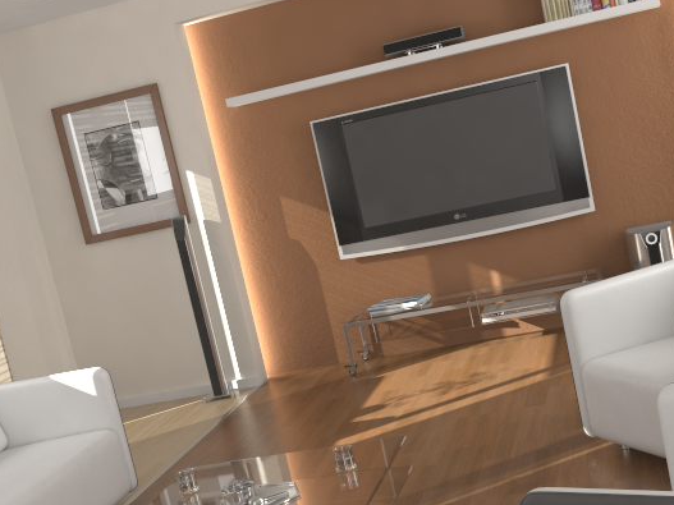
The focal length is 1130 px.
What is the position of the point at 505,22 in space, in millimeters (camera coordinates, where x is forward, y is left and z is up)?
(6794, -998, 1356)

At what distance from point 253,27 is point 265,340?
2001mm

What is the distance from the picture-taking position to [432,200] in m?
6.96

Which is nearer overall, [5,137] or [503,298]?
[503,298]

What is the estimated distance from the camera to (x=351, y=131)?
23.0ft

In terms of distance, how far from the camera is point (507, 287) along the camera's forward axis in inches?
268

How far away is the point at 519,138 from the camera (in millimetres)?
6787

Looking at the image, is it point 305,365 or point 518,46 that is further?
point 305,365

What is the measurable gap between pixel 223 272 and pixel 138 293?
1.96 ft

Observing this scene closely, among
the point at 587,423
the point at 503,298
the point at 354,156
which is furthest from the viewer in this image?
the point at 354,156

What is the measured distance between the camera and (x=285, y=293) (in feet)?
24.2

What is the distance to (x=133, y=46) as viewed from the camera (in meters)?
7.09

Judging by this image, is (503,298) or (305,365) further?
(305,365)

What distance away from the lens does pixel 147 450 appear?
617 cm

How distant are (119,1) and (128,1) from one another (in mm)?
54

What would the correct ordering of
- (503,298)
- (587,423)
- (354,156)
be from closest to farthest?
(587,423), (503,298), (354,156)

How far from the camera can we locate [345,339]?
270 inches

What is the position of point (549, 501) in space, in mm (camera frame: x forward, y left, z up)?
(2297, -435, -511)

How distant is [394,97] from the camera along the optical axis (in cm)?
702

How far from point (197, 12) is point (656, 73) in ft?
9.01

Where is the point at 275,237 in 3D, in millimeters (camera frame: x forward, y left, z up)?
(7333, 396, 97)

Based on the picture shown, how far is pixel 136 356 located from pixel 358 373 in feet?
5.03

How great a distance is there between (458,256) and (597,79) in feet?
4.39
